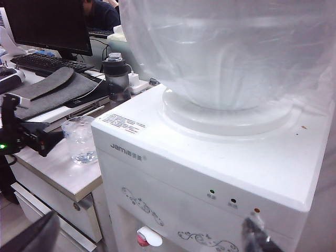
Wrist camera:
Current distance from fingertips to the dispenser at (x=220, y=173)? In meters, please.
0.170
